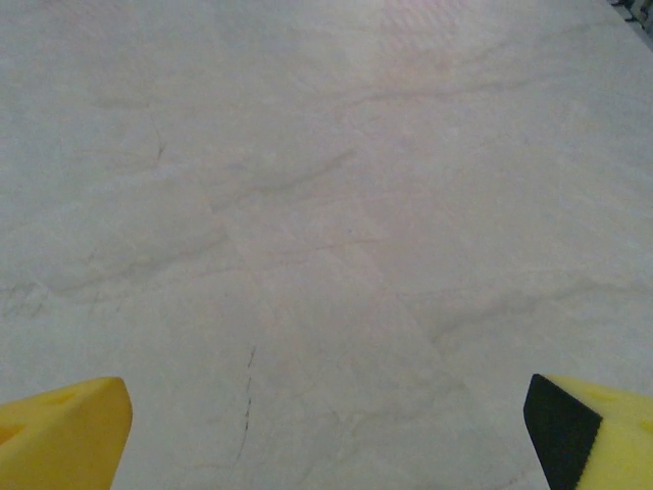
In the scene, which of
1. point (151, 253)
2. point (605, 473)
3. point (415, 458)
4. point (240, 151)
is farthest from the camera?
point (240, 151)

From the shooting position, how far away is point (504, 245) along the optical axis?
21.1 centimetres

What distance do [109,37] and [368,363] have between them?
35.2 cm

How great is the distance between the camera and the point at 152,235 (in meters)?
0.221

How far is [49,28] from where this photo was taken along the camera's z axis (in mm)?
354

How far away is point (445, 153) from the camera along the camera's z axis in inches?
9.88

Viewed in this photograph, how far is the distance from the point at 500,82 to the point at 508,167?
3.50 inches

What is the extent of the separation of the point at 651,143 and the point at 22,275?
377mm

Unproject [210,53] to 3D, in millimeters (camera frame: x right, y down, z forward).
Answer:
(-90, -157, 323)

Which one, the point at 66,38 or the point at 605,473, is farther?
the point at 66,38

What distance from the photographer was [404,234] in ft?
0.711

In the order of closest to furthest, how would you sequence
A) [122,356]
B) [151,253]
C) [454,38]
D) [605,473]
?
[605,473] → [122,356] → [151,253] → [454,38]

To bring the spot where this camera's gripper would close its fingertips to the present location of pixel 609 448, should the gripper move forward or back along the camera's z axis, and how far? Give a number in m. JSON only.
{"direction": "back", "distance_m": 0.025}

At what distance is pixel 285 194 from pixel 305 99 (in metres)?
0.091

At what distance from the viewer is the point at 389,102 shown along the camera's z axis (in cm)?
28.1

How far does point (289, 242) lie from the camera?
21.6 cm

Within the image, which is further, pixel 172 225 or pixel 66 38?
pixel 66 38

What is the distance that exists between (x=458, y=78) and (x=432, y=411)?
0.240 m

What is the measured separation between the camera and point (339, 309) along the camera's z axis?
193 millimetres

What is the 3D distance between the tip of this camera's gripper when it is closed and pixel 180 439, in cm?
10.1

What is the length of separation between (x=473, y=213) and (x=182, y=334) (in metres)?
0.166

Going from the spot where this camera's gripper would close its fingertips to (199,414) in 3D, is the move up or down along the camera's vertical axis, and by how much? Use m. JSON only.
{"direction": "down", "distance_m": 0.035}

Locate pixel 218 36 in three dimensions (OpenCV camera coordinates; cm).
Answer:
(-8.7, -17.9, 33.8)

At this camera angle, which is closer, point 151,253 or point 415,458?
point 415,458

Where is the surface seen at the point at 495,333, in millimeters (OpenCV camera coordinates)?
(80, 40, 184)

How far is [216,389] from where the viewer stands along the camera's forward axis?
0.173 m

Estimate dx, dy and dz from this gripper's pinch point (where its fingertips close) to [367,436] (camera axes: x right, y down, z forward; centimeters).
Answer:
(1.7, 4.1, 6.8)
